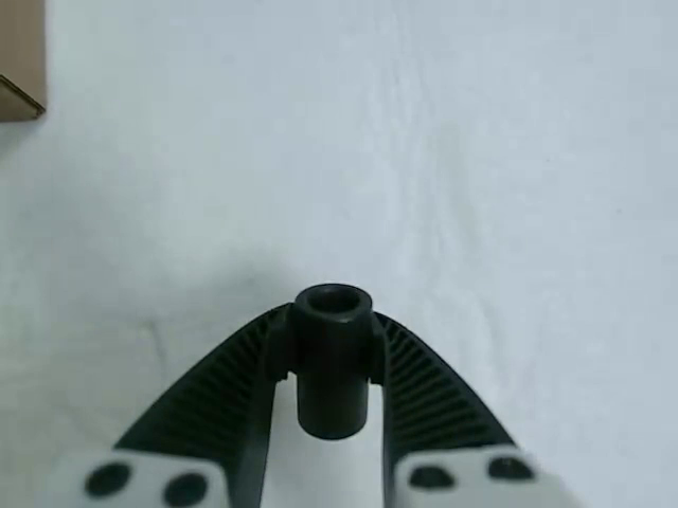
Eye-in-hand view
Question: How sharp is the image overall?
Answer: Rather soft, with the nearest gripper parts blurry

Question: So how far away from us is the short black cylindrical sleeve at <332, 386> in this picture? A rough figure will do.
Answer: approx. 12 centimeters

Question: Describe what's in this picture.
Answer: A gripper with two black ribbed fingers holds a short black hollow cylinder over a pale, slightly wrinkled surface, with the corner of a brown cardboard box at the top left.

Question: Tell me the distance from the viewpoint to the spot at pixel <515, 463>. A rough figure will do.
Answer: approx. 8 centimeters

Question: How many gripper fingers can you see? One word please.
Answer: Two

